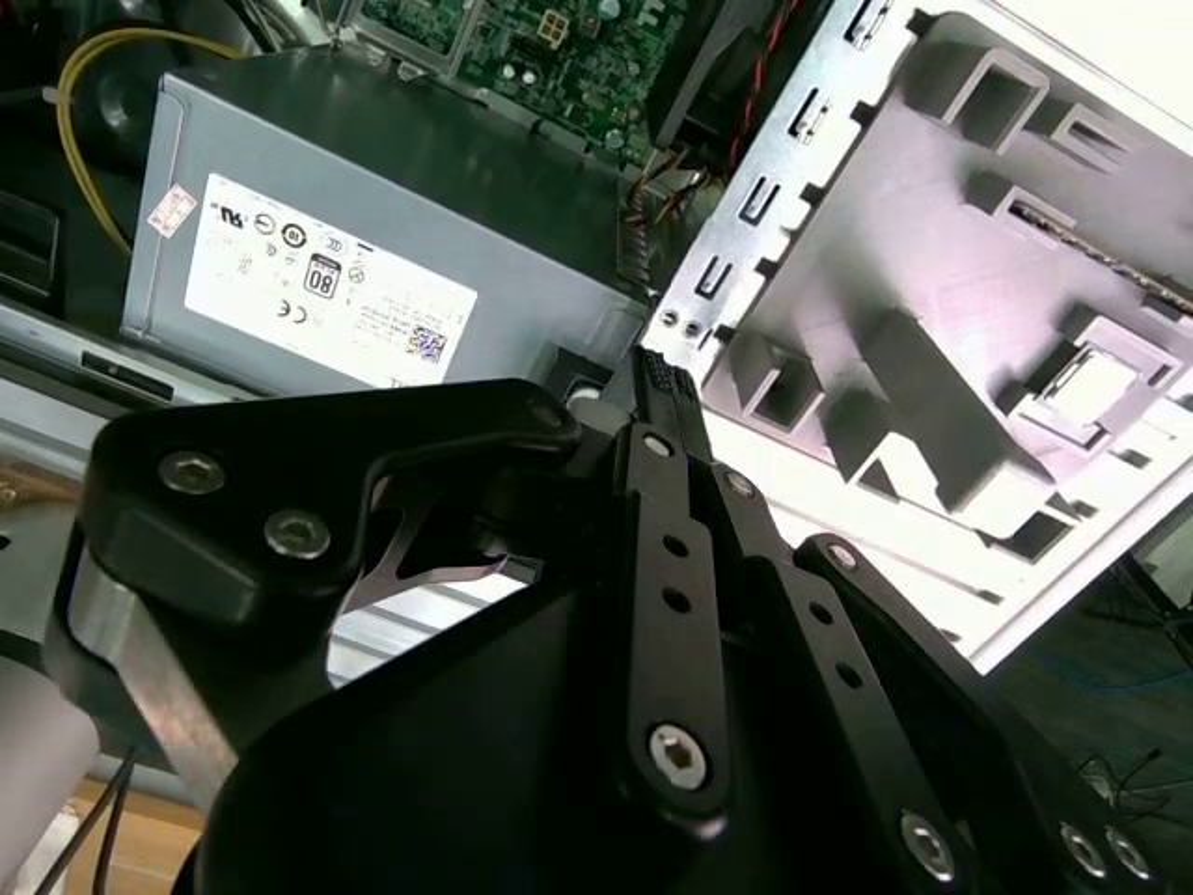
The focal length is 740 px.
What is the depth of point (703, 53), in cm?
17.4
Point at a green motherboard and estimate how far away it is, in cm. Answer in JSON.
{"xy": [578, 64], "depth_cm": 30.3}
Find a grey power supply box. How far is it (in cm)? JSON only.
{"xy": [349, 228], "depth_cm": 20.2}
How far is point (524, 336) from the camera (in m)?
0.216
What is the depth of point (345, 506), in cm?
8.1
